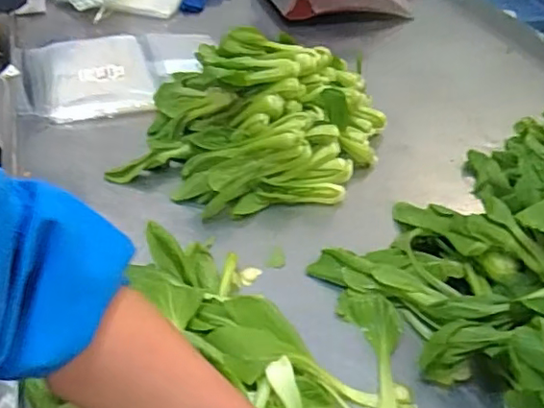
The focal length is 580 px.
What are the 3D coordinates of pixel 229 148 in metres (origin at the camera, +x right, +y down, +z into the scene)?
(-0.061, -0.080, 0.825)

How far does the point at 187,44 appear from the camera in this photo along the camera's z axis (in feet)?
3.774

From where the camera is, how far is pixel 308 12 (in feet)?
4.256

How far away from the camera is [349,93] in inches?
36.43

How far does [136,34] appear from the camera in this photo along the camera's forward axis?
118.4cm

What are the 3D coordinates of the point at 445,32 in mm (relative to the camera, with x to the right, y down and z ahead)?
(410, -407, 1349)

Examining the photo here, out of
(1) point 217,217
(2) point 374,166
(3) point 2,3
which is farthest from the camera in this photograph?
(3) point 2,3

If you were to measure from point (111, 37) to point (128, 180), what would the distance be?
45.0 centimetres

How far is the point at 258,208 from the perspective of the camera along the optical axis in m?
0.818

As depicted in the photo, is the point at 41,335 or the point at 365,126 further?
the point at 365,126

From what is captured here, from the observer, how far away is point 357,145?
88.6cm

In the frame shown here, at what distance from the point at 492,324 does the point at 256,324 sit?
241 mm

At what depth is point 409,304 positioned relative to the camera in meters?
0.680

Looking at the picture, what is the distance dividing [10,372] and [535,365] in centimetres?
41.4

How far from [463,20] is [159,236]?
103.6cm

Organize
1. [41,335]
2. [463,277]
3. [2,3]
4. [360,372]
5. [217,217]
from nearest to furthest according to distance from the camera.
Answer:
1. [41,335]
2. [360,372]
3. [463,277]
4. [217,217]
5. [2,3]

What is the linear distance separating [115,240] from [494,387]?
44.6cm

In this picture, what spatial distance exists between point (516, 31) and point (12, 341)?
1229 mm

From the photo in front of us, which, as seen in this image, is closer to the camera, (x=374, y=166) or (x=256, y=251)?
(x=256, y=251)

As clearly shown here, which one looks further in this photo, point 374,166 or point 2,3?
point 2,3

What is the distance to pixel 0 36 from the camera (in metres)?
1.089

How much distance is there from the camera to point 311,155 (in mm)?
838

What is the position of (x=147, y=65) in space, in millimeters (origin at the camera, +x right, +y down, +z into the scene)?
(-241, -269, 1116)
